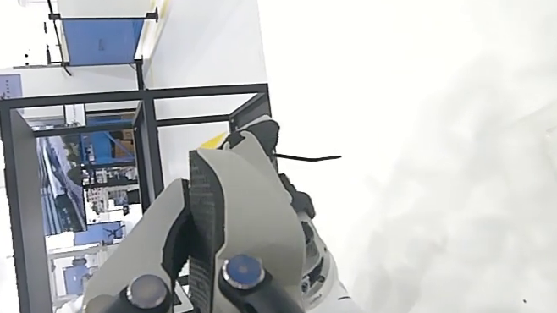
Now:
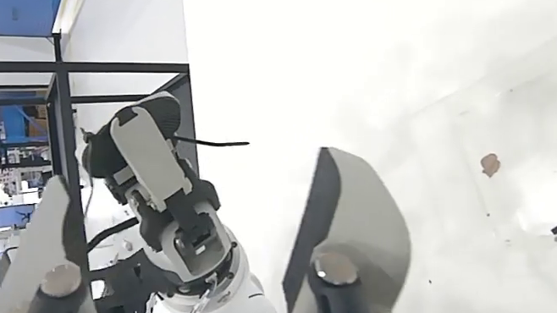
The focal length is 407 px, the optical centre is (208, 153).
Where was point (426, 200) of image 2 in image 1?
[516, 218]
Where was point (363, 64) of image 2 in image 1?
[443, 83]
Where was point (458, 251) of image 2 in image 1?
[552, 269]
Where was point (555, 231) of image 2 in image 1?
out of view
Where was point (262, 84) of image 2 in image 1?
[341, 104]
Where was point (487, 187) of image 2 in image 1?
out of view
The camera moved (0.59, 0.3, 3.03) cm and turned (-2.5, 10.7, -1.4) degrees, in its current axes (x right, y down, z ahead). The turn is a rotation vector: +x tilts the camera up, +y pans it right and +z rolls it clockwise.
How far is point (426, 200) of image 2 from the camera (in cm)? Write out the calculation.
In image 1: (516, 218)
Lens distortion: too large to triangulate
Depth by eye: about 29.4 cm
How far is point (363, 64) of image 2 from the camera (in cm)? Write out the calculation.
In image 1: (443, 83)
Lens distortion: too large to triangulate
Depth by eye: about 33.4 cm
